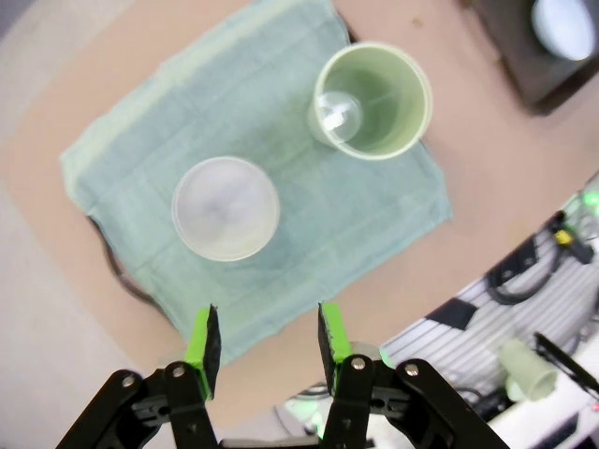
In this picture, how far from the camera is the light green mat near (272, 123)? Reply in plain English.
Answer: The distance between the lens and the light green mat near (272, 123) is 38.4 centimeters.
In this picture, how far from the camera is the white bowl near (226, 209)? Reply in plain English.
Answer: The distance between the lens and the white bowl near (226, 209) is 40.7 centimeters.
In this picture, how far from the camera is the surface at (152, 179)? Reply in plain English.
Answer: The distance between the lens and the surface at (152, 179) is 39.6 centimeters.
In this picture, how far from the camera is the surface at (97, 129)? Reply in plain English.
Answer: The distance between the lens and the surface at (97, 129) is 37.5 centimeters.
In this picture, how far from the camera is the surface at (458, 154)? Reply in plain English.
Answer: The distance between the lens and the surface at (458, 154) is 40.6 centimeters.
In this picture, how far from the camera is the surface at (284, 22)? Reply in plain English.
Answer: The distance between the lens and the surface at (284, 22) is 33.6 centimeters.
